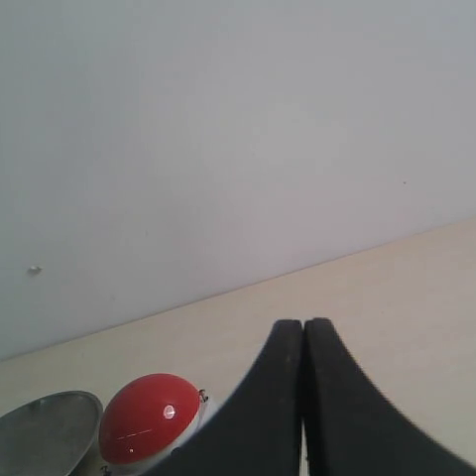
* **hand-cam up/down offset from the gripper axis to the red button:** Down 21.7 centimetres
* **L/R of the red button w.r.t. gripper:** Left
* **approach-axis distance from the fingertips to the red button:** 23.1 centimetres
